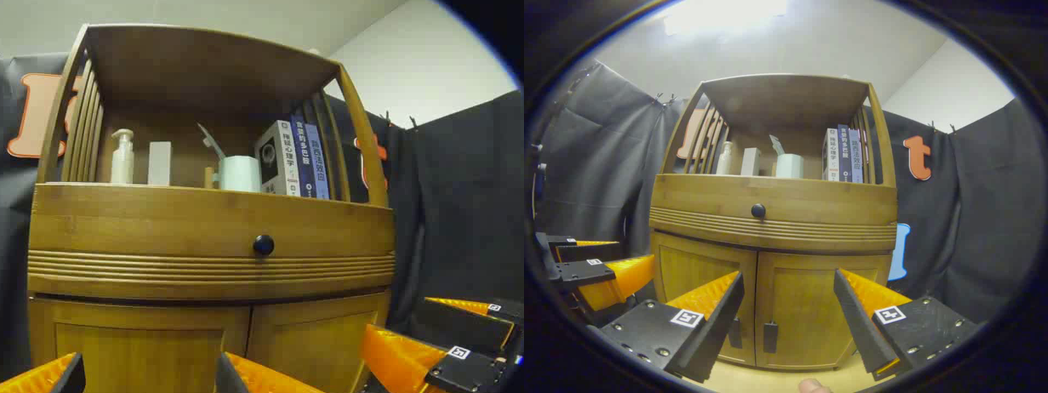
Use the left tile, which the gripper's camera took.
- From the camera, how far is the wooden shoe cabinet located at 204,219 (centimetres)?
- It's 28.8 centimetres away.
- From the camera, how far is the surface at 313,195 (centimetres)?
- It's 58.6 centimetres away.
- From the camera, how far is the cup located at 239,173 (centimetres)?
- It's 48.5 centimetres away.
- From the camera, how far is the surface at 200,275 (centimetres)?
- It's 27.4 centimetres away.
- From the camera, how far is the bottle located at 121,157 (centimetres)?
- It's 49.9 centimetres away.
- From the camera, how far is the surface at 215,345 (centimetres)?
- It's 26.7 centimetres away.
